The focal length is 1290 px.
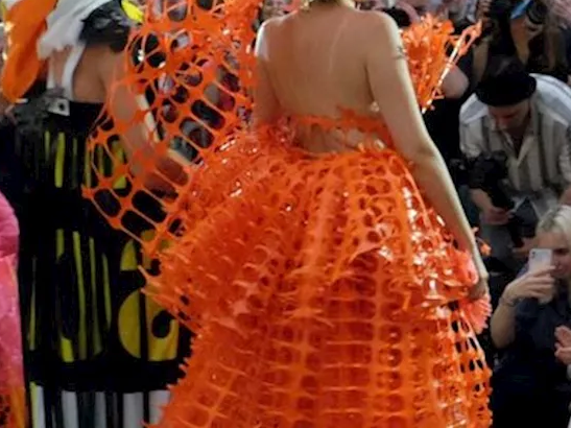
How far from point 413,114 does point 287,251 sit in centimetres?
42

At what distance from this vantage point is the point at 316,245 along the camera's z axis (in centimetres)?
284

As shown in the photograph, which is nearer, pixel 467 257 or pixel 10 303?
pixel 467 257

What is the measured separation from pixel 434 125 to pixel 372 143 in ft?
7.87

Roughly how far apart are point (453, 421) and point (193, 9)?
1.14 meters

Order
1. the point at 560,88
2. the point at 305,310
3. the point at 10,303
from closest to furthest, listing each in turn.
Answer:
the point at 305,310
the point at 10,303
the point at 560,88

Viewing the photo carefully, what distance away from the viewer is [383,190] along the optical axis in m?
2.90

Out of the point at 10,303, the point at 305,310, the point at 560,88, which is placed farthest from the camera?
the point at 560,88

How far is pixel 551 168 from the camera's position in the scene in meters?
4.94

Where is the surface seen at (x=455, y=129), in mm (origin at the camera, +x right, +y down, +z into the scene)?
(691, -343, 5313)

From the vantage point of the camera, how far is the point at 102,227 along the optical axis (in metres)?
3.27

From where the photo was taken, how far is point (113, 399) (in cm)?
331

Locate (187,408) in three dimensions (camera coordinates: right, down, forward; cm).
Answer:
(-23, 45, 302)

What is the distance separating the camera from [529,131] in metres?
4.89

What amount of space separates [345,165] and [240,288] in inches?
14.4

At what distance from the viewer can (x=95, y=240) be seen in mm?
3272

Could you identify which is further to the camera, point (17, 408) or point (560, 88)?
point (560, 88)

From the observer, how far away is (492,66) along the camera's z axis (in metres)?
4.90

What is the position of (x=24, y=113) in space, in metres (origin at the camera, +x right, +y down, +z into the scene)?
(-0.68, -0.26, 3.33)

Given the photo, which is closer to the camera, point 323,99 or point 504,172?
point 323,99

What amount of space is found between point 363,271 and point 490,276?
7.21 ft

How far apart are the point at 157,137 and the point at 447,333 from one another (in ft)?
2.75

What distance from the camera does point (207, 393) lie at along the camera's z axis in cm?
302
